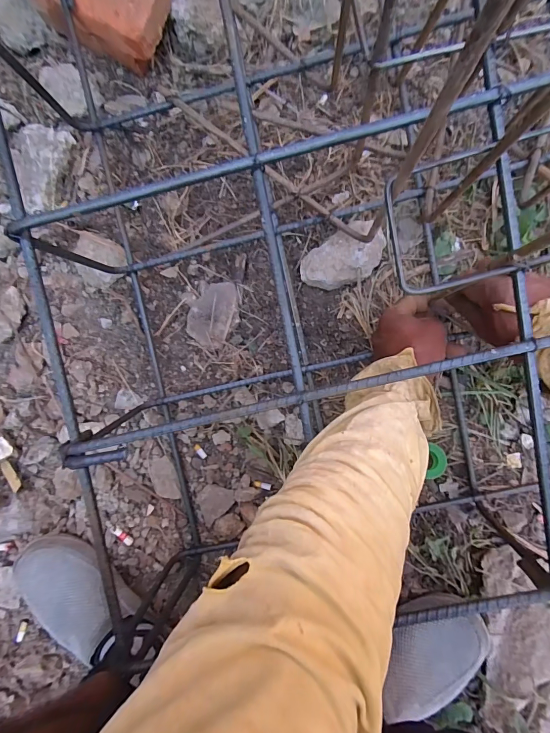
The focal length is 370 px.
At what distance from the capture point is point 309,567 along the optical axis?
183 millimetres

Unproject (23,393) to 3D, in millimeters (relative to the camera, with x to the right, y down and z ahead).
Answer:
(-351, 38, 513)

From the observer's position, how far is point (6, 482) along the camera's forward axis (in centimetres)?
50.7

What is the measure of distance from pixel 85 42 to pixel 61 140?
0.492 ft

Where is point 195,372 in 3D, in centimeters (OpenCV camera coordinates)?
(-10.9, 0.8, 50.3)

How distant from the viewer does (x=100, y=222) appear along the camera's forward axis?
1.708 feet

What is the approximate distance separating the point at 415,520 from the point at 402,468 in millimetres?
260

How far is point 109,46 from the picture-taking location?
50.4 centimetres

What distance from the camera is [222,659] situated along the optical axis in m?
0.151

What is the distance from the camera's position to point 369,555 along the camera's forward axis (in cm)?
21.2

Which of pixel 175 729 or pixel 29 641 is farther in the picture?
pixel 29 641

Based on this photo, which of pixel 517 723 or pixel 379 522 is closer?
pixel 379 522

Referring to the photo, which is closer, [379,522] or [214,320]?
[379,522]

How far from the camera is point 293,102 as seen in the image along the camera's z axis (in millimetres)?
509

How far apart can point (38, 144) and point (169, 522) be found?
1.823ft

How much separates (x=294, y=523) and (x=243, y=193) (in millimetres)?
450

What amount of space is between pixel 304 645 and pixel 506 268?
27.8cm

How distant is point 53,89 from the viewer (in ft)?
1.702

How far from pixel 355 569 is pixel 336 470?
0.059m

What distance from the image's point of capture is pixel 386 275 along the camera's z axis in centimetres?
47.8

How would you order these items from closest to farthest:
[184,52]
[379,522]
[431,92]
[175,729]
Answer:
[175,729] < [379,522] < [431,92] < [184,52]

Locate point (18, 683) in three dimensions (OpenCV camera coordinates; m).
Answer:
(-0.346, 0.428, 0.497)

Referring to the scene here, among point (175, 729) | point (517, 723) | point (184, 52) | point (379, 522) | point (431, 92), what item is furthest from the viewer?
point (184, 52)
